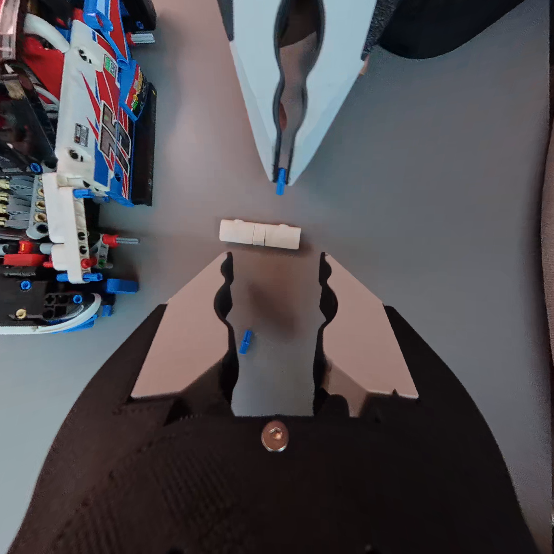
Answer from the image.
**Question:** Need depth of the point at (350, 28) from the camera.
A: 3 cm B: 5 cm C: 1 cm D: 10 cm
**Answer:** D

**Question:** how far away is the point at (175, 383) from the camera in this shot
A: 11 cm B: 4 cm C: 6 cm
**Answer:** C

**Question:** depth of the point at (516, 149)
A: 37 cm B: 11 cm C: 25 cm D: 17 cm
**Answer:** D

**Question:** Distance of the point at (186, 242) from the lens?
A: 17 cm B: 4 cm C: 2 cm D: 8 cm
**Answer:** A

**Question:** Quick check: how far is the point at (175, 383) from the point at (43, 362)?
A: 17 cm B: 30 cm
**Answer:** A

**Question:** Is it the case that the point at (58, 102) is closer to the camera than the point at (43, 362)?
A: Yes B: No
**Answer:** A

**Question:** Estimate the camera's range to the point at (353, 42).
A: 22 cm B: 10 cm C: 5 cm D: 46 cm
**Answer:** B

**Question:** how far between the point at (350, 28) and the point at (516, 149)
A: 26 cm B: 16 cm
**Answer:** B

